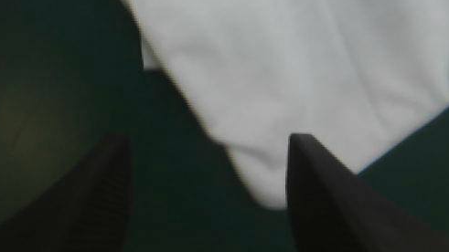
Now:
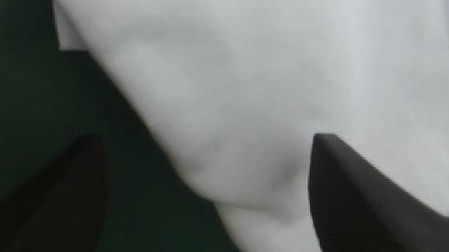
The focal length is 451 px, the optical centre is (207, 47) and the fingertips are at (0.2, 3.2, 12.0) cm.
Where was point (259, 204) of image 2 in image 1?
[251, 149]
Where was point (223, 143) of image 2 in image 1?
[227, 109]
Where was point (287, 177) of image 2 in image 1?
[267, 132]
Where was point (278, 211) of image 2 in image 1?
[264, 157]
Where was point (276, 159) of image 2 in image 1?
[259, 121]
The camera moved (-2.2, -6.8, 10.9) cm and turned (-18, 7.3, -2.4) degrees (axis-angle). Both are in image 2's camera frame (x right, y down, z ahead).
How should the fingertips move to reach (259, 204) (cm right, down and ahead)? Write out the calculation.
Same point in image 1: (251, 149)
Lens distortion: small
With the camera's turn undone = (251, 149) rotated by (18, -7.3, 2.4) degrees = (191, 6)
Shift in y = 6 - 204 = -198 px
Pixels from centre = 6 - 47 = -41 px
Depth = (focal length * move down - pixels from centre * move ahead) / shift = (451 * (-6.8) - (-41) * 10.9) / (-198) = (-3066.8 - (-446.9)) / (-198) = -2619.9 / (-198) = 13.2 cm
Right of the camera = (x - centre x) * depth / focal length = (259 - 207) * 13.2 / 451 = 1.5 cm
Down from the camera = (y - centre y) * depth / focal length = (204 - 47) * 13.2 / 451 = 4.6 cm
Offset = (right, down, depth) - fingertips = (1.5, 4.6, 13.2) - (0.2, 3.2, 12.0) = (1.3, 1.4, 1.2) cm
Between the fingers? maybe
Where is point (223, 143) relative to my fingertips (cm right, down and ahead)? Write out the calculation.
Same point in image 1: (227, 109)
Lens distortion: small
With the camera's turn undone = (227, 109) rotated by (18, -7.3, 2.4) degrees = (169, -35)
Shift in y = -35 - 143 = -178 px
Pixels from centre = -35 - 47 = -82 px
Depth = (focal length * move down - pixels from centre * move ahead) / shift = (451 * (-6.8) - (-82) * 10.9) / (-178) = (-3066.8 - (-893.8)) / (-178) = -2173 / (-178) = 12.2 cm
Right of the camera = (x - centre x) * depth / focal length = (223 - 207) * 12.2 / 451 = 0.4 cm
Down from the camera = (y - centre y) * depth / focal length = (143 - 47) * 12.2 / 451 = 2.6 cm
Offset = (right, down, depth) - fingertips = (0.4, 2.6, 12.2) - (0.2, 3.2, 12.0) = (0.2, -0.6, 0.2) cm
Between the fingers? yes
